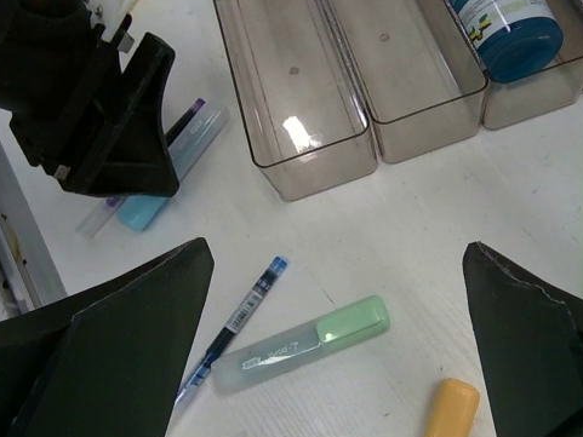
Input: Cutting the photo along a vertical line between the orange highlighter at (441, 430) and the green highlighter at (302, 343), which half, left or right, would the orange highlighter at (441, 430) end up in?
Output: right
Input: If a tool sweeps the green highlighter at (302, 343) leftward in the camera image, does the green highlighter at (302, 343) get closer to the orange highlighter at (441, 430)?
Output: no
